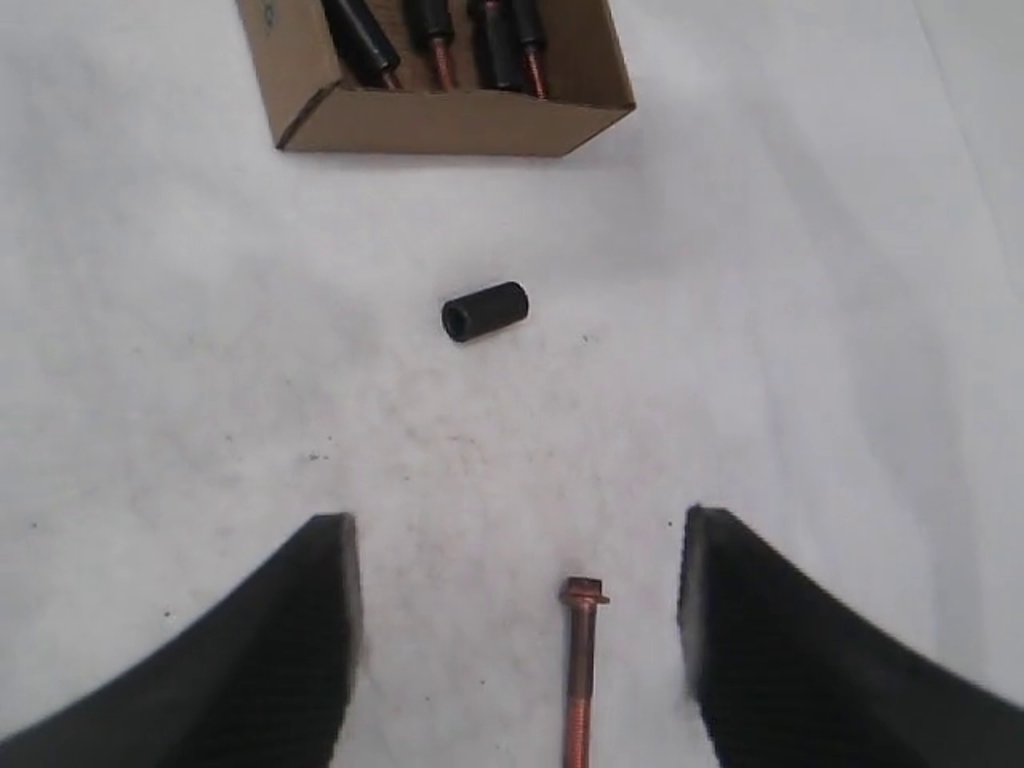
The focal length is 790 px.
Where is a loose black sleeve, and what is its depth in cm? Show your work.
Location: (484, 312)
Edges: (443, 326), (526, 298)
Size in pixels = sqrt((526 - 443)**2 + (326 - 298)**2) = 88 px
Real size ~ 3.7 cm
Distance from the camera = focal length * real size / size in pixels = 790 * 3.7 / 88 = 33.2 cm
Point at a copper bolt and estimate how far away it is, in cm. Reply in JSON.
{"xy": [580, 674], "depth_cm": 30.6}
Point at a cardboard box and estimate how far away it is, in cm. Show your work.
Location: (450, 120)
Edges: (258, 79), (629, 79)
Size in pixels = 629 - 258 = 371 px
Real size ~ 15.2 cm
Distance from the camera = focal length * real size / size in pixels = 790 * 15.2 / 371 = 32.4 cm
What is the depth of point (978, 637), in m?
0.483
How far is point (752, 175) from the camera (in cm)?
46.1
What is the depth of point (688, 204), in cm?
42.0
